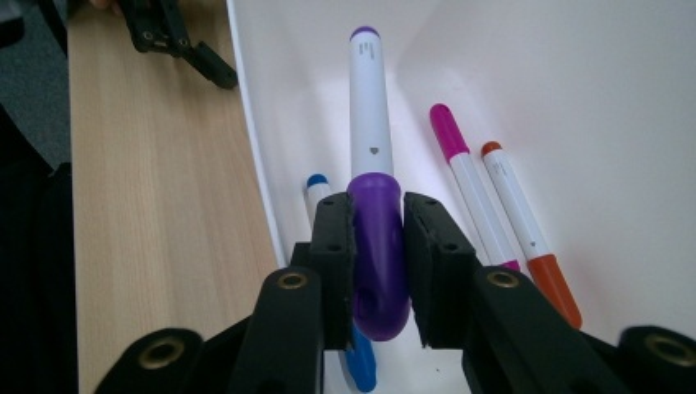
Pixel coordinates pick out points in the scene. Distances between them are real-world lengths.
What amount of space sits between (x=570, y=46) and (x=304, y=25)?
6.32 inches

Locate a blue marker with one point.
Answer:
(319, 191)

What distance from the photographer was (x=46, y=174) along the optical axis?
0.35m

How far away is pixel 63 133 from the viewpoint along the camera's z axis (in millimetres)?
952

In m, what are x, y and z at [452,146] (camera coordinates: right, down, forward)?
(0.075, -0.036, 0.253)

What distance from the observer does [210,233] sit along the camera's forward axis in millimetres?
237

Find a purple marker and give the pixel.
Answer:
(371,189)

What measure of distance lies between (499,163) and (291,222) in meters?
0.15

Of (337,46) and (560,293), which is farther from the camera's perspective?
(337,46)

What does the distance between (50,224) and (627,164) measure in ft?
1.35

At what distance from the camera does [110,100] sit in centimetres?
27.2

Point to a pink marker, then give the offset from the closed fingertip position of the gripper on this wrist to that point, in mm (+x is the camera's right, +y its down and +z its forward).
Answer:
[460, 168], offset (69, -29, 133)

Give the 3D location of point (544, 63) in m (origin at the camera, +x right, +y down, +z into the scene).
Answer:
(0.123, -0.084, 0.220)

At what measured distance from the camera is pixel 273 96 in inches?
9.59

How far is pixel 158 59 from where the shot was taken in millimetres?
290

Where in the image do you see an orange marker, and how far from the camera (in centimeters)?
(526,230), 23.0 centimeters

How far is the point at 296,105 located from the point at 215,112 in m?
0.07

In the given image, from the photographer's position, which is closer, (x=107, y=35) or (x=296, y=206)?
(x=296, y=206)

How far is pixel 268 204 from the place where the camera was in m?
0.09

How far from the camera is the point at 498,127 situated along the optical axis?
26.7 centimetres

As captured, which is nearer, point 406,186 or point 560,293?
point 560,293
